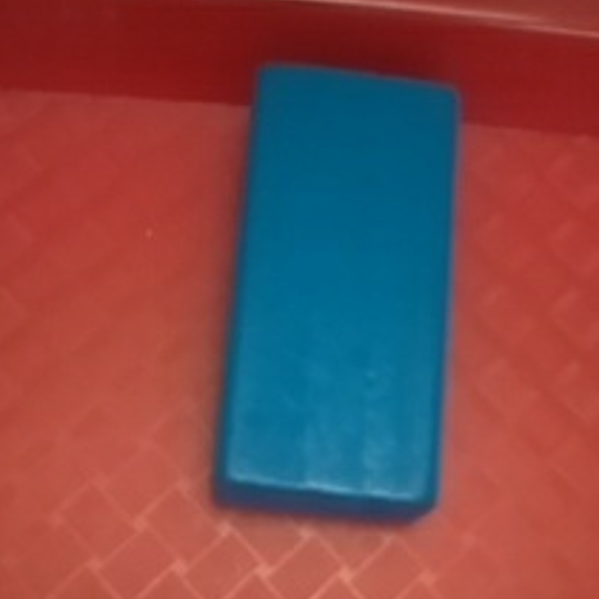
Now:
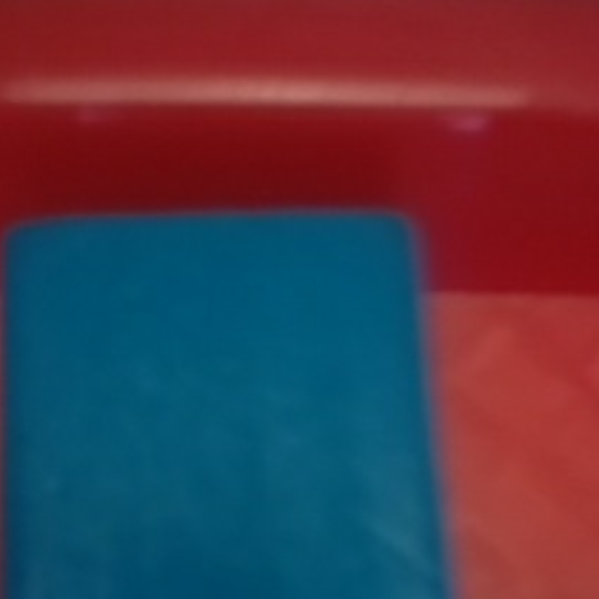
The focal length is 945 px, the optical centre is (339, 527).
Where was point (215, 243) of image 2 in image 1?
[361, 97]
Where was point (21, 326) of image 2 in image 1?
[271, 127]
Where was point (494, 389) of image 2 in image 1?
[488, 189]
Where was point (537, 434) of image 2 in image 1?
[509, 213]
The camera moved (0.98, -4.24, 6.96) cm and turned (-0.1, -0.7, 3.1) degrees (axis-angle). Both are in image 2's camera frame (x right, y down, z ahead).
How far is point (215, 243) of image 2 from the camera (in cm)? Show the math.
Match in image 1: (361, 97)
Lens distortion: small
With the camera's turn undone = (361, 97) rotated by (0.1, 0.7, -3.1) degrees = (349, 94)
Disparity in y = 94 − 243 = -149 px
Pixels from centre = 94 − 527 = -433 px
Depth = (focal length × move down − pixels from centre × move ahead) ÷ disparity = (945 × (-4.24) − (-433) × 6.96) ÷ (-149) = (-4006.8 − (-3013.68)) ÷ (-149) = -993.12 ÷ (-149) = 6.7 cm
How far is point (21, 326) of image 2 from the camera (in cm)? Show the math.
Match in image 1: (271, 127)
Lens distortion: small
With the camera's turn undone = (271, 127) rotated by (0.1, 0.7, -3.1) degrees = (261, 129)
Disparity in x = 261 − 21 = 240 px
Pixels from centre = 261 − 339 = -78 px
Depth = (focal length × move right − pixels from centre × move ahead) ÷ disparity = (945 × 0.98 − (-78) × 6.96) ÷ 240 = (926.1 − (-542.88)) ÷ 240 = 1468.98 ÷ 240 = 6.1 cm
